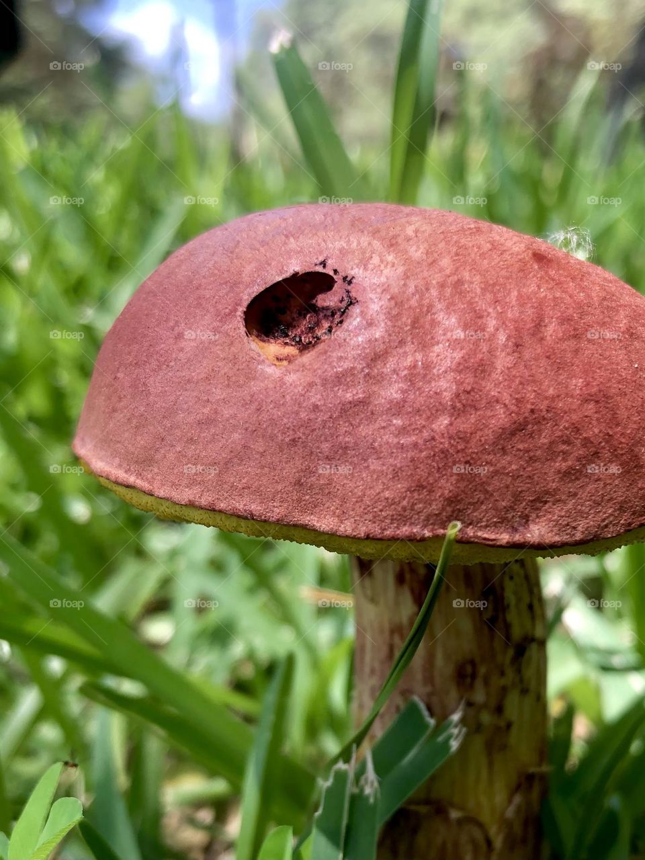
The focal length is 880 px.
1. Not the length, the width: how wide is the long grass blade near x=314, y=125 (cm)?
0.7 cm
2. Which of the long grass blade near x=314, y=125 or the grass blade near x=406, y=646 is the shorter distance from the camera?
Options: the long grass blade | the grass blade
the grass blade
